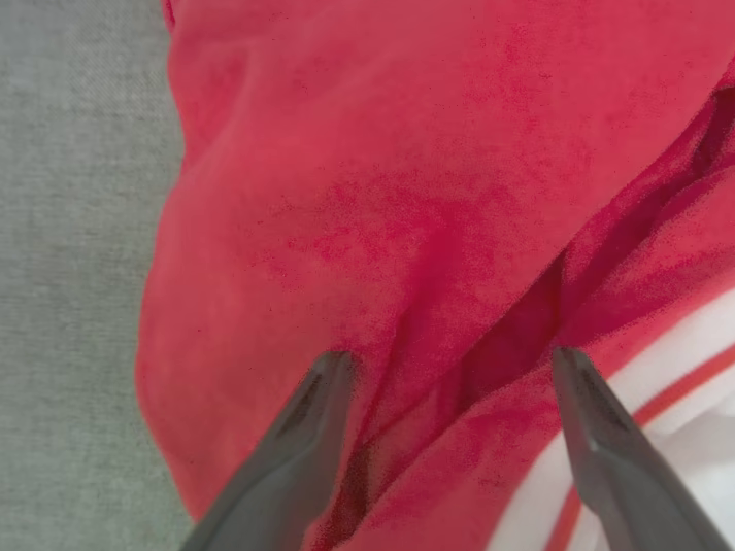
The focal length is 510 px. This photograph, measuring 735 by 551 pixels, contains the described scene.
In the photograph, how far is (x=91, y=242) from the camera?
153 millimetres

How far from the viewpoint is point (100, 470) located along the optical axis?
15.1 cm

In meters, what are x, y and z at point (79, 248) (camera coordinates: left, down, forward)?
(0.078, -0.007, 0.154)

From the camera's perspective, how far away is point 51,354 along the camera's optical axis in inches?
6.09

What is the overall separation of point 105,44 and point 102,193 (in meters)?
0.043

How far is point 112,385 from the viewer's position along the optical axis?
151mm

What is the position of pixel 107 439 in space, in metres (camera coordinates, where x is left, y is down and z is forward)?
(0.070, 0.045, 0.151)

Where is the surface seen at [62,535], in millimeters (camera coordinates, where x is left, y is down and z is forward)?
(84, 72, 153)

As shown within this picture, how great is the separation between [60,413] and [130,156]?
0.074m

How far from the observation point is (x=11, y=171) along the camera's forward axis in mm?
159

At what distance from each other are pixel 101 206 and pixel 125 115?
26 mm

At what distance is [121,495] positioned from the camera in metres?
0.150

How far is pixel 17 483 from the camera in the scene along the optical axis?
15.5cm

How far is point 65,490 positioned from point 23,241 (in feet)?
0.231

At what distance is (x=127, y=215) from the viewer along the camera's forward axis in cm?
15.2

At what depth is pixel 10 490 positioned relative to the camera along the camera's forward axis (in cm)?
15.6
